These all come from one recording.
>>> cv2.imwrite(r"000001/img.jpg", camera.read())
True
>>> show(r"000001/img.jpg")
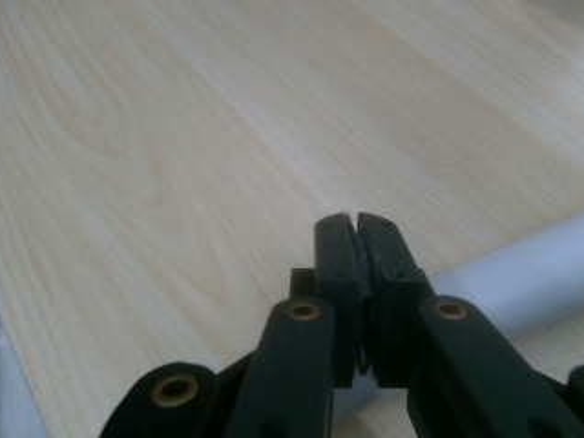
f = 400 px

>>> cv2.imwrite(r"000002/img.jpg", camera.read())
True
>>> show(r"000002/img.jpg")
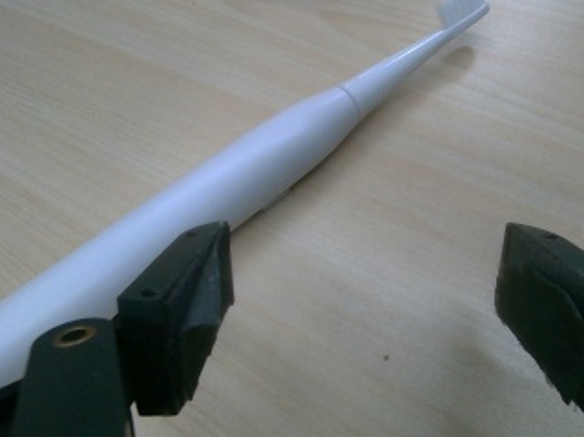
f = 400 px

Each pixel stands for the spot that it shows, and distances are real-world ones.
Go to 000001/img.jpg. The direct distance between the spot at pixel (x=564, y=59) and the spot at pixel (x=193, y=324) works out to 183 mm.
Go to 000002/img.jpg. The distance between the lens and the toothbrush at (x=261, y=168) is 140 mm.
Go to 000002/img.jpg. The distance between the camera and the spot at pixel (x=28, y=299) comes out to 126 mm.
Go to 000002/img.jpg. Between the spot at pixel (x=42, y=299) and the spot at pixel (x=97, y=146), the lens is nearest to the spot at pixel (x=42, y=299).
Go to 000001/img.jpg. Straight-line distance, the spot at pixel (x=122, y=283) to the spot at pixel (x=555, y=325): 141 mm.
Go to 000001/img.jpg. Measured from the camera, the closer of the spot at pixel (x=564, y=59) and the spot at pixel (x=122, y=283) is the spot at pixel (x=122, y=283).
